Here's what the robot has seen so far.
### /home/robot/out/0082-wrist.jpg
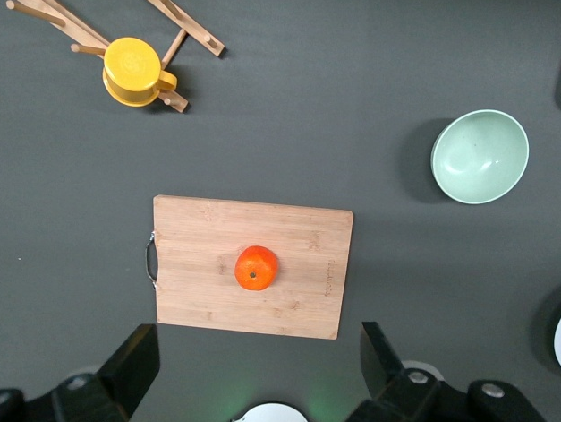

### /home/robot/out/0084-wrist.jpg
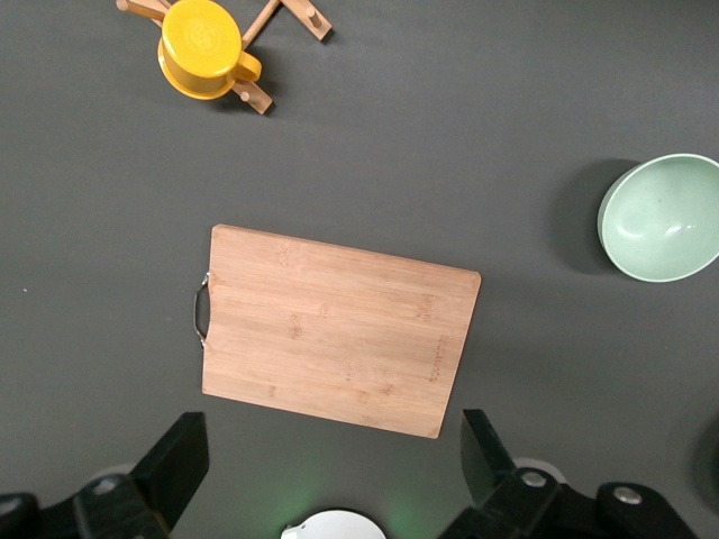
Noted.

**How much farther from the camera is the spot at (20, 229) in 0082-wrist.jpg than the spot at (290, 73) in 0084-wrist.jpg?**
5.0 inches.

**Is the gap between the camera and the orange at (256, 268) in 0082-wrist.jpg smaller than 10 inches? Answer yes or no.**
No.

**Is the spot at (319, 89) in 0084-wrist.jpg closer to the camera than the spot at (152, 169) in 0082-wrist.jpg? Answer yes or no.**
Yes.

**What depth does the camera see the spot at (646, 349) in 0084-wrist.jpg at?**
21.5 inches.

